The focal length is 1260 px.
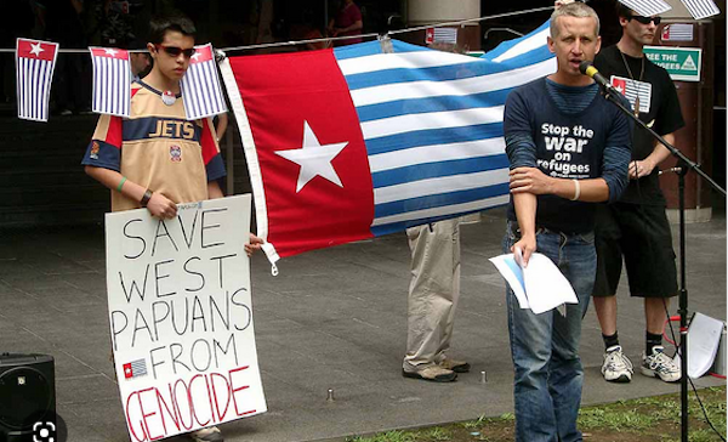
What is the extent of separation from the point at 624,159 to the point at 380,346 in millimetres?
3012

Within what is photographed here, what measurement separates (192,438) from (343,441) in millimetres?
747

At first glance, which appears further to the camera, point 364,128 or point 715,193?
point 715,193

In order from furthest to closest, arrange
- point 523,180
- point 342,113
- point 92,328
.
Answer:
1. point 92,328
2. point 342,113
3. point 523,180

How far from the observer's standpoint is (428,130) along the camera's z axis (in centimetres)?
668

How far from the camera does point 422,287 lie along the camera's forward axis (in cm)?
711

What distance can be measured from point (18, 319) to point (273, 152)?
3.42m

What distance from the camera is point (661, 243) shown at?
729 centimetres

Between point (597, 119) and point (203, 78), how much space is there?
190 cm

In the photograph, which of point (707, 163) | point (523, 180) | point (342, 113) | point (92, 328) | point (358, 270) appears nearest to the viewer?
point (523, 180)

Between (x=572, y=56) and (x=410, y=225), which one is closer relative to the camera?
(x=572, y=56)

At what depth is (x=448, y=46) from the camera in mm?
6965

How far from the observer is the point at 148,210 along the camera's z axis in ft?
19.1

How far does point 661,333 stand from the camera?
24.5 ft

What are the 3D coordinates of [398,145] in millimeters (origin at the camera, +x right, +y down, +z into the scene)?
(181, -397, 6586)

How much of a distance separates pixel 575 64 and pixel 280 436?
7.66 ft

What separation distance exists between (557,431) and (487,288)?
440 cm

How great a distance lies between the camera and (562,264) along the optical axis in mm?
5523

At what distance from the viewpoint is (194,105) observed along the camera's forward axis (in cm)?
595

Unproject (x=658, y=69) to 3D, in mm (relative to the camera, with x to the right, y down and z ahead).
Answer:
(1697, -871, 7250)

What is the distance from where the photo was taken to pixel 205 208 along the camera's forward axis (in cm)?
602

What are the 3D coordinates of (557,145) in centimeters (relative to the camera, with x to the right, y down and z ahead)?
(83, -33, 541)

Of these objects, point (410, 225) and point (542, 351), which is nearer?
point (542, 351)
